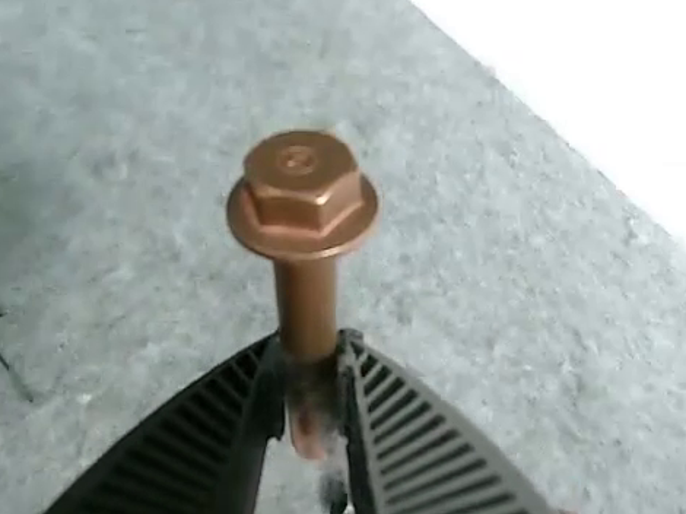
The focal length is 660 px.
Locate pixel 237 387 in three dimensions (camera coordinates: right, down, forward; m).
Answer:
(-0.019, 0.024, 0.119)

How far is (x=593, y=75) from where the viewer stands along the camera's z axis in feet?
1.54

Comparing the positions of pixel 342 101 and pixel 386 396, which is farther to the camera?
pixel 342 101

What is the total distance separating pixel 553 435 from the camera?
14.05 inches

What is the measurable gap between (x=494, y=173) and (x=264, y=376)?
347 millimetres

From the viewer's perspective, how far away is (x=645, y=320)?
44.6cm

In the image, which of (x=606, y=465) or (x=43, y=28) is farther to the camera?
(x=606, y=465)

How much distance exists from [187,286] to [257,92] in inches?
5.24

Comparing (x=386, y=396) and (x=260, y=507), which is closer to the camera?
(x=386, y=396)

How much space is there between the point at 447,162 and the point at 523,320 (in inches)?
4.31

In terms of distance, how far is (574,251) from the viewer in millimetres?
443

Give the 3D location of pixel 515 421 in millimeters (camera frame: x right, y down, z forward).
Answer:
(90, 86, 349)

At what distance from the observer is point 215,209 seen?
31.8 cm

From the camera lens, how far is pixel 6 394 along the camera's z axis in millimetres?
235

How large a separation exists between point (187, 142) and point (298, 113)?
0.07m

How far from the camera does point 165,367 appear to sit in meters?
0.27

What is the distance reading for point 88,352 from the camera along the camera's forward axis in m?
0.26

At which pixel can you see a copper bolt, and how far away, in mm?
(305, 238), 100 mm
